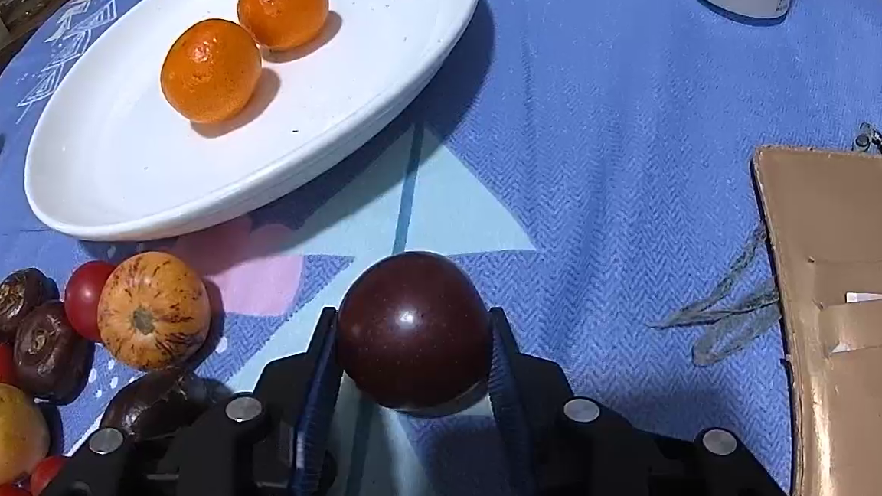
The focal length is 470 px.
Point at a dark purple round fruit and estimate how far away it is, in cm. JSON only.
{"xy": [413, 344], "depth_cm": 10.1}
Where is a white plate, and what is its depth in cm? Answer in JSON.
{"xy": [115, 165], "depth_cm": 20.8}
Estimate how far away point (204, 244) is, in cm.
17.0
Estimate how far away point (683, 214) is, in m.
0.135
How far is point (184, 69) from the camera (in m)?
0.176
